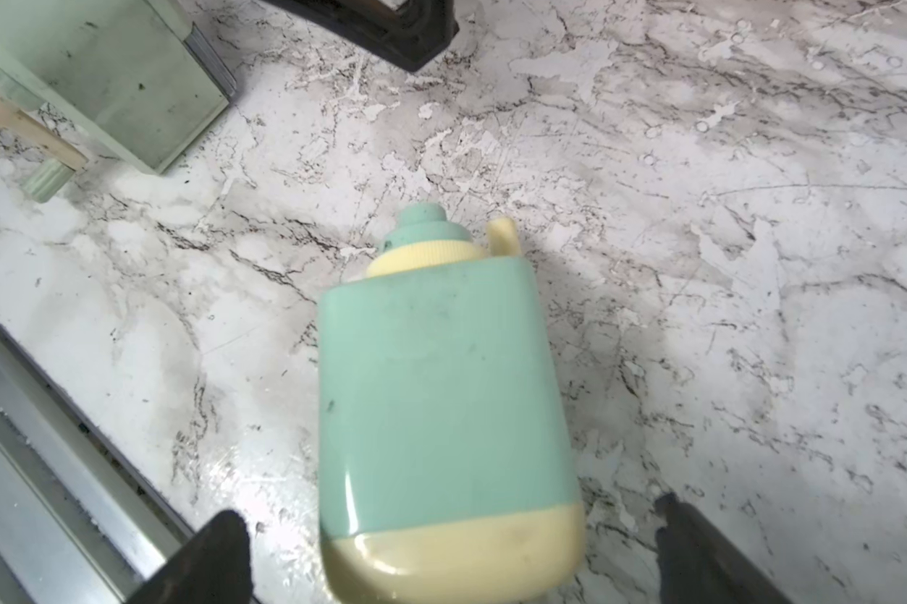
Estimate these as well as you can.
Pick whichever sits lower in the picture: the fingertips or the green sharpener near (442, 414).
the fingertips

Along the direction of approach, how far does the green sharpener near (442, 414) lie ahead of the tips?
1.5 cm

